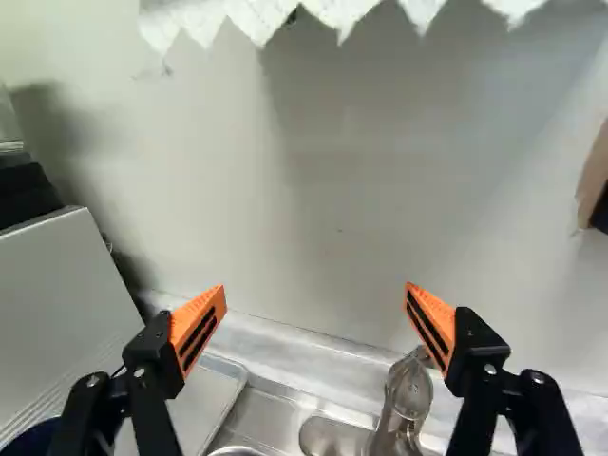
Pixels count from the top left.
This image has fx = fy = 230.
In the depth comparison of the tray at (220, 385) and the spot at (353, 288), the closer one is the spot at (353, 288).
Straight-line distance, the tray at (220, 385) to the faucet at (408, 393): 34.4 cm.
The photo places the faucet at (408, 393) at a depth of 22.6 cm.
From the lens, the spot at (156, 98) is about 30.0 cm away.
